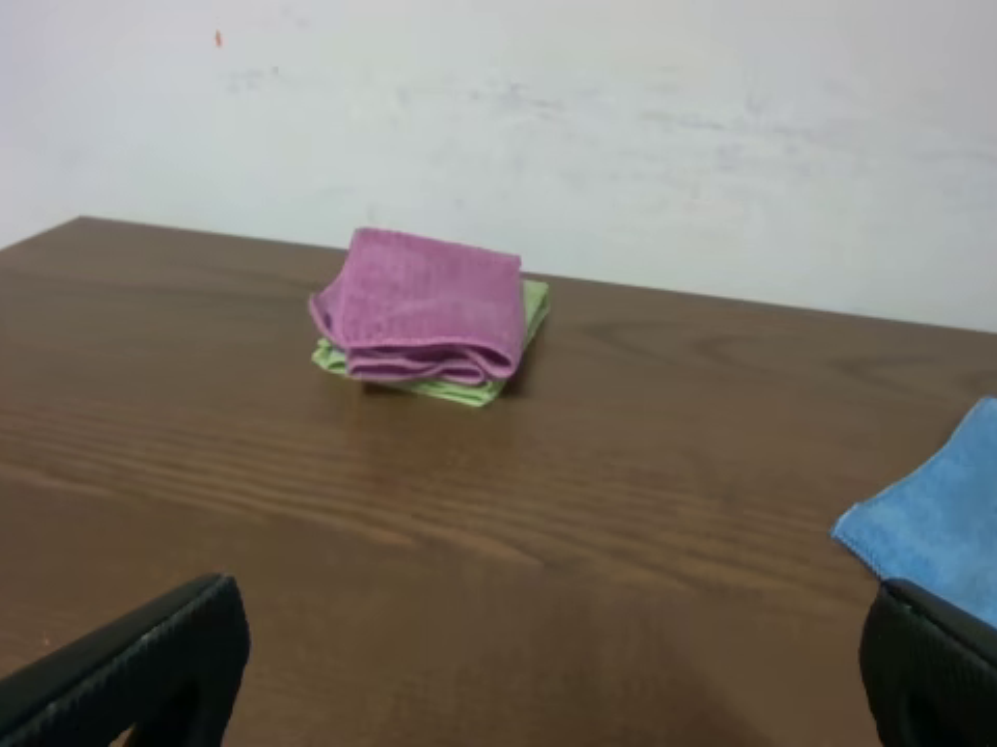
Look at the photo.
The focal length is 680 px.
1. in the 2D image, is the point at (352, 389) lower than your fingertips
no
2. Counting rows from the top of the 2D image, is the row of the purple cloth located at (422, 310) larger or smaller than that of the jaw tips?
smaller
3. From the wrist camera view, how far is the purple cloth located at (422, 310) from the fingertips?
345mm
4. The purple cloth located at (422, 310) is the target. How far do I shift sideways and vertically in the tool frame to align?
80mm to the left, 77mm down
